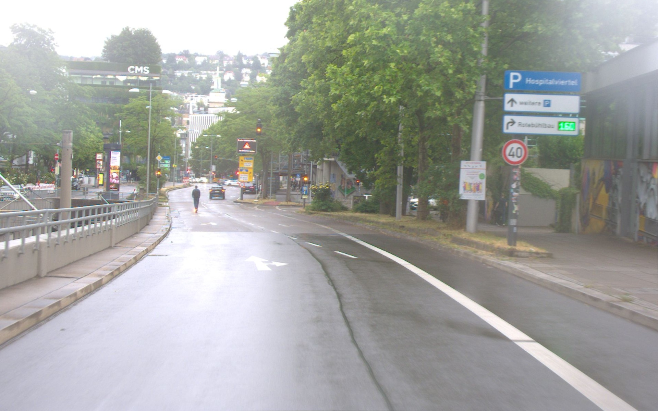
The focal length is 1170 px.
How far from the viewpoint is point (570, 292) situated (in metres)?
18.4

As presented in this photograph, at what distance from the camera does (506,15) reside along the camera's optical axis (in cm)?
4020

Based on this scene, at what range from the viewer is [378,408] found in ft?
26.8

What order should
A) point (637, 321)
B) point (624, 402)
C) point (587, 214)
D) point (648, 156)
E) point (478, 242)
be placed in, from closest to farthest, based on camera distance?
1. point (624, 402)
2. point (637, 321)
3. point (478, 242)
4. point (648, 156)
5. point (587, 214)

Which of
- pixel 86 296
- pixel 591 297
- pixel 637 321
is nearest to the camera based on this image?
pixel 637 321

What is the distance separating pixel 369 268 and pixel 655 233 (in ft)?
46.7

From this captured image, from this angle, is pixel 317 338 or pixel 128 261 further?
pixel 128 261

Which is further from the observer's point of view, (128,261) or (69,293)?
(128,261)

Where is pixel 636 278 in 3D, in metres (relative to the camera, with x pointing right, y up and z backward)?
(5.34, -1.33, -20.26)

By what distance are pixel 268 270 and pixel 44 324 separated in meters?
9.24

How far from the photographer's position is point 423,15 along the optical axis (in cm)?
3537

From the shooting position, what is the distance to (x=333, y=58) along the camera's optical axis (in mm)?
40437

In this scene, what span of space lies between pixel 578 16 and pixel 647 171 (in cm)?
696

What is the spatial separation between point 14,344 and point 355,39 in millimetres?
28501

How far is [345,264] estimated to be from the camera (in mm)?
24199

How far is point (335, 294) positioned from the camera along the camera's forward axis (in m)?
17.0

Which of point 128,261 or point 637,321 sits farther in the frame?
point 128,261

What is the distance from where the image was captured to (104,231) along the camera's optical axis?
24.2m

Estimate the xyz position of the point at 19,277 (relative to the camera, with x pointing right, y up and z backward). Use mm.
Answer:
(-4102, -1008, -15651)

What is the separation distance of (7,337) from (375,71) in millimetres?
23676

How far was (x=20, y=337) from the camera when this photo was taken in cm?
1153

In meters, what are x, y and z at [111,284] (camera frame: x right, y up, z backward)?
(-3.33, -1.28, -18.19)

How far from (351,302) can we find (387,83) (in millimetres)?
17579
